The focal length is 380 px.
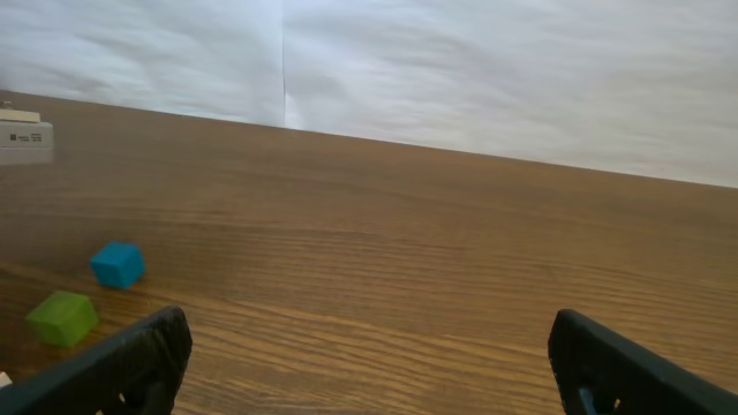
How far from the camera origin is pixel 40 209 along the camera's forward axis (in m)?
0.40

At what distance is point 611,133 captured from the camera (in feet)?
1.87

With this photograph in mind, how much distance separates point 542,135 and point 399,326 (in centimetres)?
43.0

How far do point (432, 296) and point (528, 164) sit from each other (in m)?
0.36

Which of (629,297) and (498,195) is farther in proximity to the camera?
(498,195)

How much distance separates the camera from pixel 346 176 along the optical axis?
1.711 feet

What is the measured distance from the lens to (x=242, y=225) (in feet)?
1.35

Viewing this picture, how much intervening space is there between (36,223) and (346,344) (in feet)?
1.15

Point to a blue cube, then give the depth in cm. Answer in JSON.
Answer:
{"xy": [118, 264], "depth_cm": 31.2}

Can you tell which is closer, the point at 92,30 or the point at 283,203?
the point at 283,203

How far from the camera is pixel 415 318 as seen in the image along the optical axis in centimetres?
32.0

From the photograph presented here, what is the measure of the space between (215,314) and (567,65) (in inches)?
21.52

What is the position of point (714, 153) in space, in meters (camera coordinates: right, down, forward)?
(0.523, -0.087, 0.565)

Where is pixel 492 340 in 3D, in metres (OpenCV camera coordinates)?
(0.102, 0.105, 0.306)

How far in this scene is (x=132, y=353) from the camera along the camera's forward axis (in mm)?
77

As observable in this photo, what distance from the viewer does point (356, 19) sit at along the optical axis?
1.768 feet

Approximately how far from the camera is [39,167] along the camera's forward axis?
0.47m

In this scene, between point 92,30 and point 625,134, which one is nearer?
point 625,134
